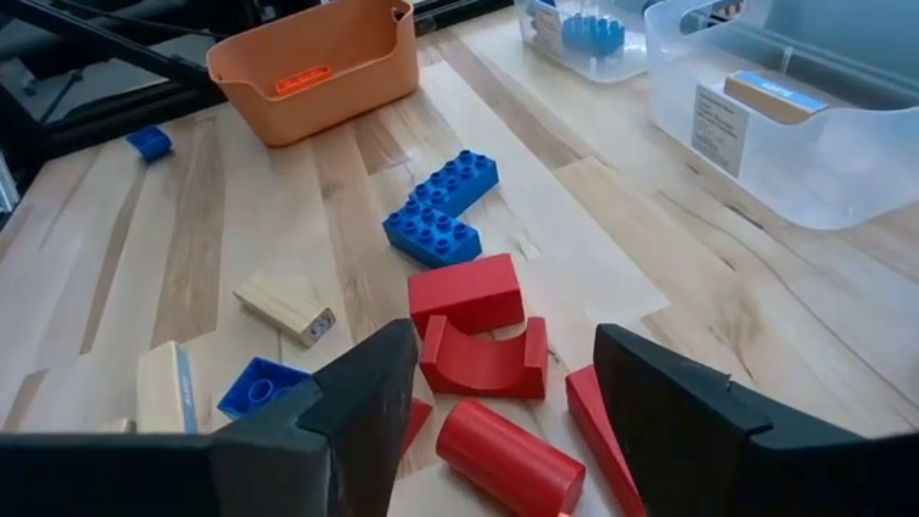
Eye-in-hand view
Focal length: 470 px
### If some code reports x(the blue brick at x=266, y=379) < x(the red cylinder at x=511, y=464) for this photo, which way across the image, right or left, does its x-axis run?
right

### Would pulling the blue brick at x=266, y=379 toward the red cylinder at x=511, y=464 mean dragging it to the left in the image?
no

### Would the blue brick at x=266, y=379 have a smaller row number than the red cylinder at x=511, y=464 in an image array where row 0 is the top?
yes

